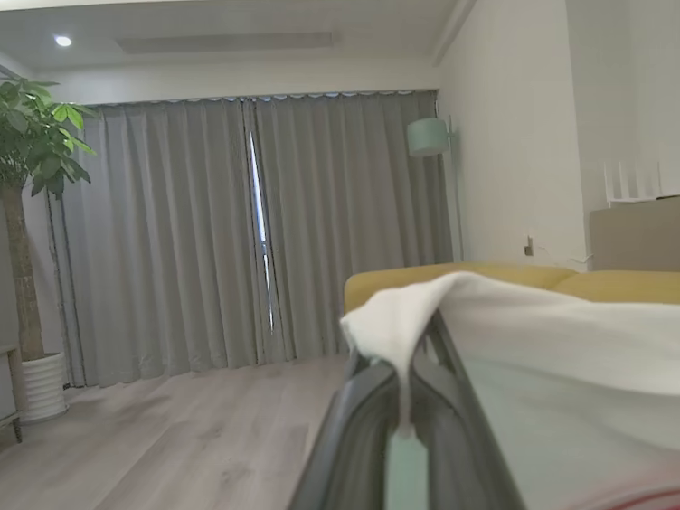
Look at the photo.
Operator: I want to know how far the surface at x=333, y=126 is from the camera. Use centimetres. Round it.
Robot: Approximately 350 centimetres.
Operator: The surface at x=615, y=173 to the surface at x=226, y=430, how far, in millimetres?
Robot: Approximately 2056 millimetres.
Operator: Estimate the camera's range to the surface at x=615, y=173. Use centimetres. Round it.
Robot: Approximately 157 centimetres.
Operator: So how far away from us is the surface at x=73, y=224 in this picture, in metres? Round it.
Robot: Approximately 3.42 metres.
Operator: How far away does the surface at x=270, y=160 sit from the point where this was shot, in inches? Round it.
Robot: Approximately 137 inches.
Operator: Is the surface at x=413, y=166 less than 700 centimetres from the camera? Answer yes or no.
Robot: Yes.
